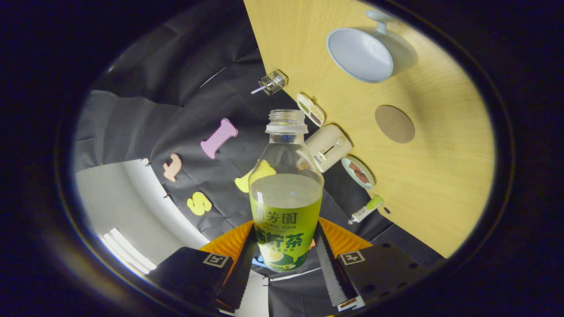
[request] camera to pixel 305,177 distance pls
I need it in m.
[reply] approximately 0.096 metres
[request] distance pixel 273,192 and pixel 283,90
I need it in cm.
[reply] approximately 83.9 centimetres
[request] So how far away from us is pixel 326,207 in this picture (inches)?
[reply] approximately 31.4 inches
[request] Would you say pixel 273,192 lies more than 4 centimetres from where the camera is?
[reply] yes
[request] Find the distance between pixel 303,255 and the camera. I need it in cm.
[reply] approximately 11.1 centimetres
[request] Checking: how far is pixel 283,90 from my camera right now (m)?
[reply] approximately 0.752 metres
